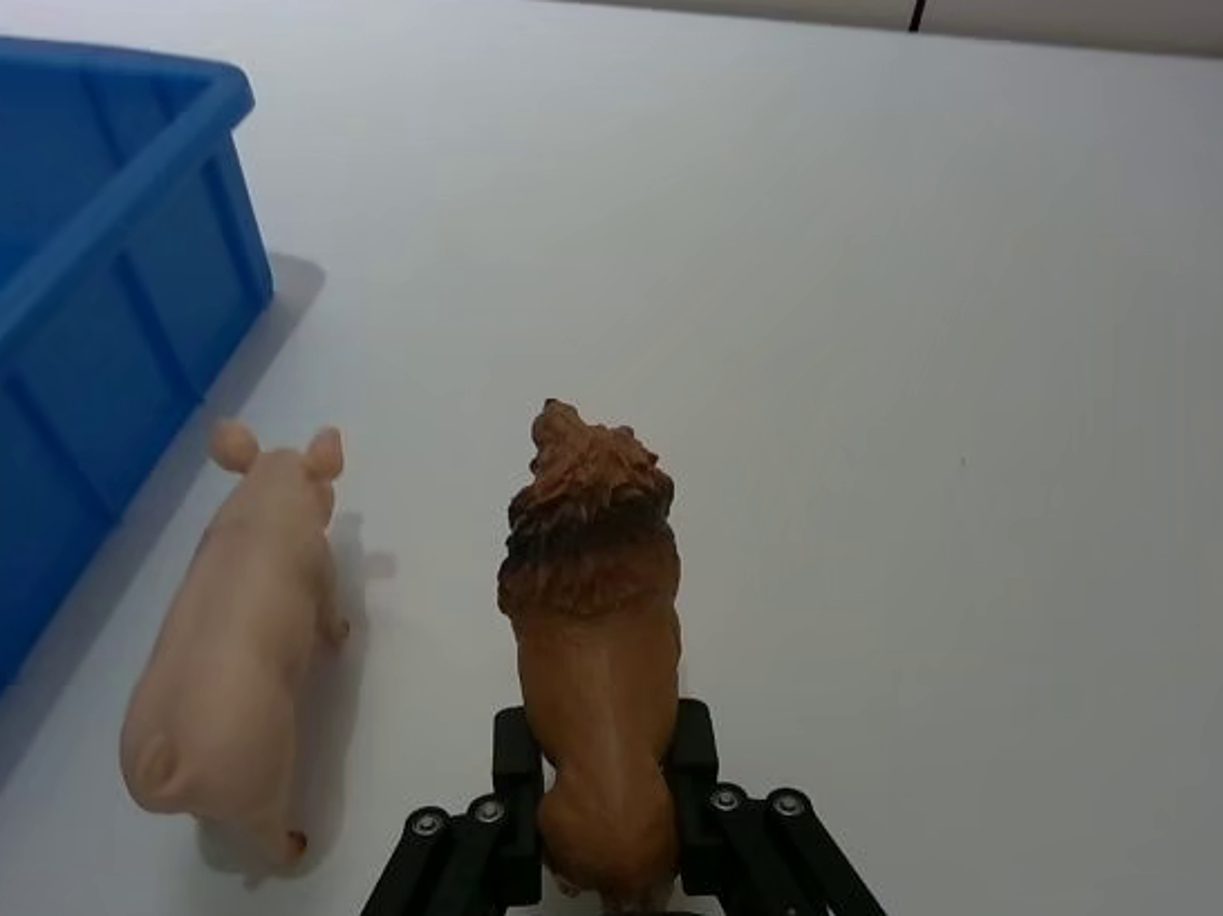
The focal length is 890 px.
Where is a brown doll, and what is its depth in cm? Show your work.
Position in the image: (585, 619)
Edge pixels: (589, 422), (589, 890)
Apparent span = 890 - 422 = 468 px
True span ≈ 8.0 cm
Distance from the camera = focal length * true span / apparent span = 890 * 8.0 / 468 = 15.2 cm
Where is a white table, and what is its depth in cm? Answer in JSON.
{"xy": [984, 305], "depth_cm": 29.7}
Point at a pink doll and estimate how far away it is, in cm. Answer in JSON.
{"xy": [236, 664], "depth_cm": 15.9}
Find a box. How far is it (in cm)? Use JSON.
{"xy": [88, 352], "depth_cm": 21.3}
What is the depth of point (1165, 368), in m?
0.276
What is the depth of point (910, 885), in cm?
18.1
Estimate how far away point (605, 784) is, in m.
0.148
